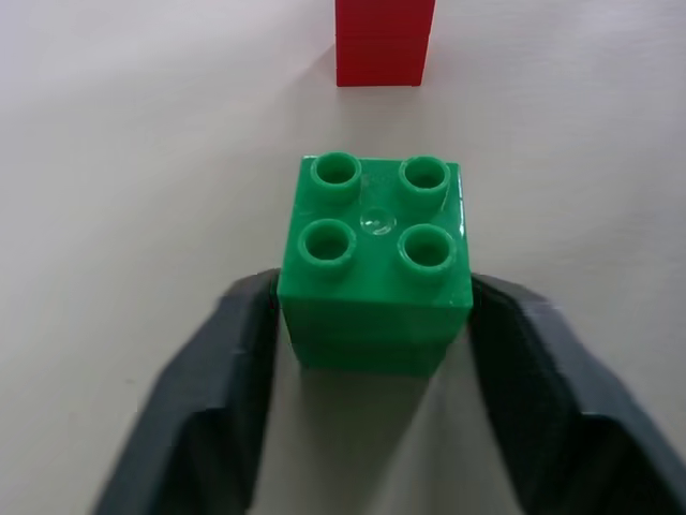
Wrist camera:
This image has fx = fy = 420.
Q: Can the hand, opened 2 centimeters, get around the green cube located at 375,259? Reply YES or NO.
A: NO
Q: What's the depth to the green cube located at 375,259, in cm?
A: 7.9
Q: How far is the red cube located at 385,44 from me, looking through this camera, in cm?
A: 14.1
